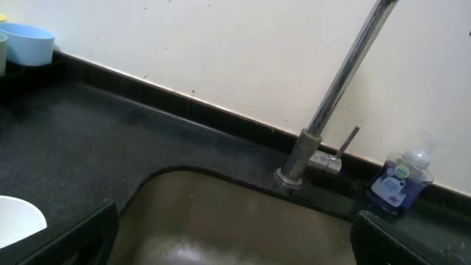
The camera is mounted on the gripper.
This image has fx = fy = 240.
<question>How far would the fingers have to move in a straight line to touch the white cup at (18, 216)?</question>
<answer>Distance is 25.6 cm.</answer>
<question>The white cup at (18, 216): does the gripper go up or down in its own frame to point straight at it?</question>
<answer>Shift down.</answer>
